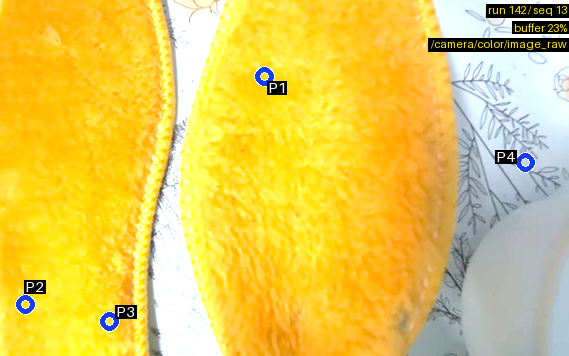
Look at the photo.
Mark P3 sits 12 cm from the camera.
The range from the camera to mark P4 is 14 cm.
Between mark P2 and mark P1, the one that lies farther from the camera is mark P2.
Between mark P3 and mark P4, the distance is 18 cm.
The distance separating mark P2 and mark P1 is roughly 12 cm.
